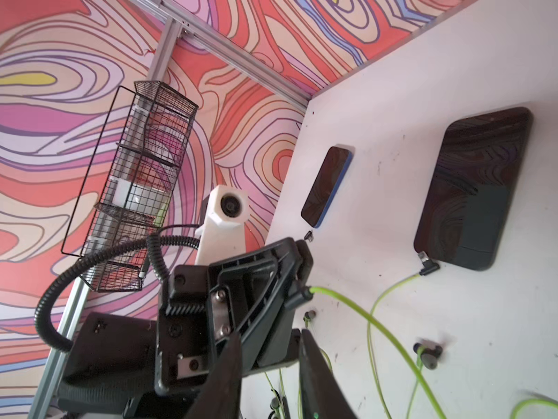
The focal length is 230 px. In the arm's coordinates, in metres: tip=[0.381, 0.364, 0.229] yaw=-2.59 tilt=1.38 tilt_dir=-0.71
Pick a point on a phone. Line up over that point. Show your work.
Phone: at (479, 159)
Where the gripper would land: (510, 392)
Error right in the image ≈ 0.080 m (measured parallel to the ground, though from here the point appears left of the landing spot)
Error up in the image ≈ 0.172 m
Image right, in the arm's axes = (cos(yaw), sin(yaw)) = (cos(-2.59), sin(-2.59)) = (-0.852, -0.524)
Image up, in the arm's axes = (-sin(yaw), cos(yaw)) = (0.524, -0.852)
Move = error right × image right + error up × image up = 0.080 × (-0.852, -0.524) + 0.172 × (0.524, -0.852) = (0.022, -0.188) m
Goal = tip + move = (0.381, 0.364) + (0.022, -0.188) = (0.403, 0.176) m
Distance to move = √(0.022² + (-0.188)²) = 0.189 m
Lined up to begin with (within 0.02 m)? 0.189 ≥ 0.02, so no
